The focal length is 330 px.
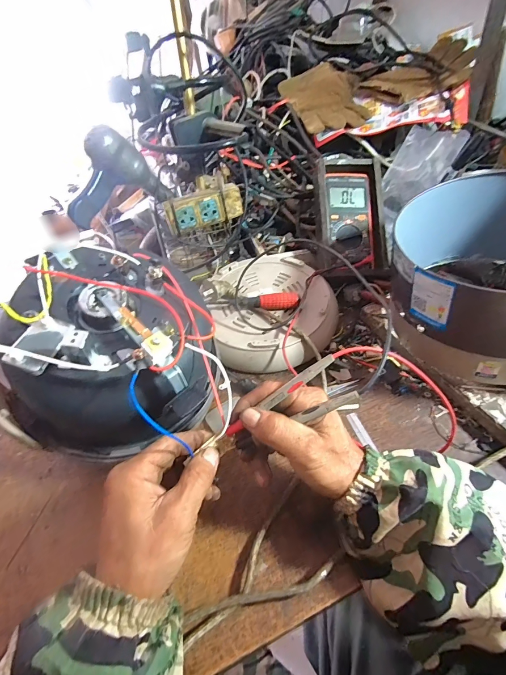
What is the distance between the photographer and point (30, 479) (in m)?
0.368

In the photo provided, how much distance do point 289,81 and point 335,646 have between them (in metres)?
1.109

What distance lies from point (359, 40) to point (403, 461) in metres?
0.932

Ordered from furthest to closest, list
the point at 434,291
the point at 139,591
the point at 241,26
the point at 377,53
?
the point at 241,26 > the point at 377,53 > the point at 434,291 > the point at 139,591

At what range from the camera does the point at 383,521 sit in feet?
0.817

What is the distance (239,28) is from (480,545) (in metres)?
1.382

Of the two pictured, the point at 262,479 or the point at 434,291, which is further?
the point at 434,291

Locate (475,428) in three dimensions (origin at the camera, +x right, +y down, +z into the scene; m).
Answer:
(0.260, 0.107, 0.387)

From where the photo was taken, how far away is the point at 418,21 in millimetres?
886

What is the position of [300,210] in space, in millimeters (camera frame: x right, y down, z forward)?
(91, -243, 629)

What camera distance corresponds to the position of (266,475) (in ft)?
0.944

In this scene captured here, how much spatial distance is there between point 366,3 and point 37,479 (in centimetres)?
135.9

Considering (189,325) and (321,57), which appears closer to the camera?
(189,325)

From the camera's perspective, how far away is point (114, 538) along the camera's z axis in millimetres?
229

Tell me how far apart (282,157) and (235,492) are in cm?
64.8

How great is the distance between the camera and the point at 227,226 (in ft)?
2.133

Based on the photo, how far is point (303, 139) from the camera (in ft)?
2.220

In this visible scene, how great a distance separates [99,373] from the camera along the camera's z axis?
0.267 m

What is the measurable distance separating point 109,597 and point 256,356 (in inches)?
11.47

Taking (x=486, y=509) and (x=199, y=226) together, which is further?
(x=199, y=226)

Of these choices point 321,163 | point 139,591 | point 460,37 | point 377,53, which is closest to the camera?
point 139,591

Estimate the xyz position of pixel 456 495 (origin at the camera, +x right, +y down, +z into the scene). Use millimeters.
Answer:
(160, 124, 260)

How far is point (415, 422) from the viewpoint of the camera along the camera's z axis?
403mm
